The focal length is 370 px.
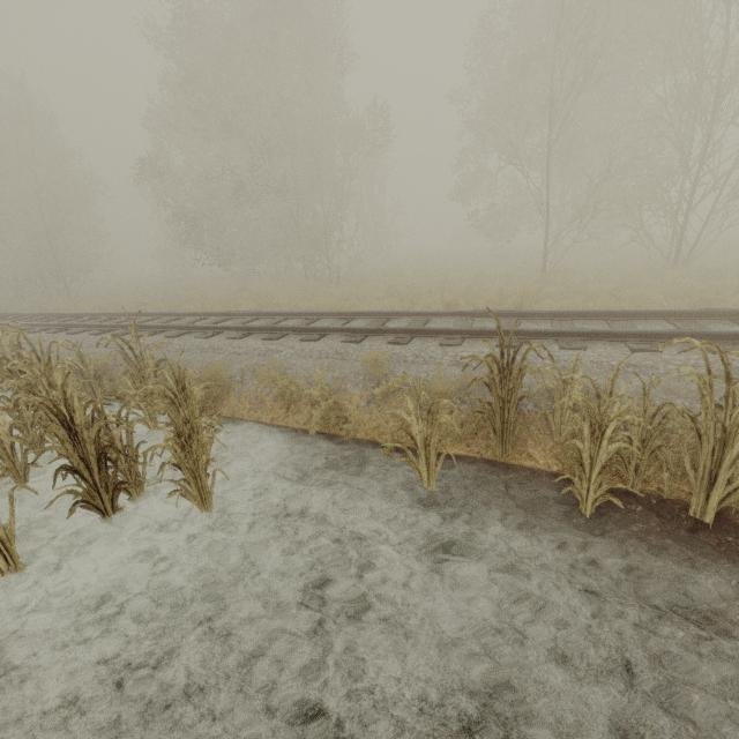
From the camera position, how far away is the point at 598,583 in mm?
3045

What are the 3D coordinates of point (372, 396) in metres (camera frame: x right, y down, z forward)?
(0.05, 0.42, 5.76)

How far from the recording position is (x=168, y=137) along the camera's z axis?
23.5 m

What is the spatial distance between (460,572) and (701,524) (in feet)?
7.53

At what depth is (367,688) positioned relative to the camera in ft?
8.33

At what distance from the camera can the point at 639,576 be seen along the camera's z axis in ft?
10.1

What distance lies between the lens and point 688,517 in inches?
138

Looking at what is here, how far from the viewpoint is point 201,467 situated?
4039 mm

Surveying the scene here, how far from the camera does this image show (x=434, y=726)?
7.55 ft

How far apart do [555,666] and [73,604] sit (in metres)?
4.06

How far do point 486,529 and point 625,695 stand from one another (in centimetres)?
149

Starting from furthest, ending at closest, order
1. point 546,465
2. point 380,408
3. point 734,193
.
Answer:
point 734,193 → point 380,408 → point 546,465

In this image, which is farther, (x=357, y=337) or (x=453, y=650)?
(x=357, y=337)

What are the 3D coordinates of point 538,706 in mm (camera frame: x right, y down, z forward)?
(1074, 2137, 2346)

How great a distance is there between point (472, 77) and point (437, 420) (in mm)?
23542

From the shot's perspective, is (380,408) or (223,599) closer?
(223,599)

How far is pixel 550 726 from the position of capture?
225cm

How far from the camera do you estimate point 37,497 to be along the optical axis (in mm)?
4984

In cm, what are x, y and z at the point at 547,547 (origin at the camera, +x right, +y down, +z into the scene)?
(165, 165, 343)

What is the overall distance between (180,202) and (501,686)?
29678 millimetres

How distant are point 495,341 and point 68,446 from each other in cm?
634

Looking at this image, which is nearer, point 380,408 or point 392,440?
point 392,440

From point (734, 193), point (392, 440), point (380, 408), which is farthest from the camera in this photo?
point (734, 193)
